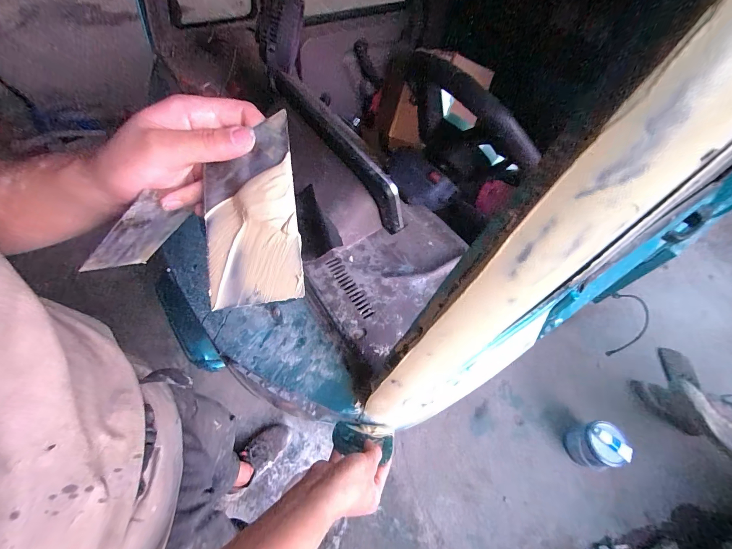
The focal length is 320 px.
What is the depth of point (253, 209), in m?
0.236
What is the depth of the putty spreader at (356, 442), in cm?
49.9
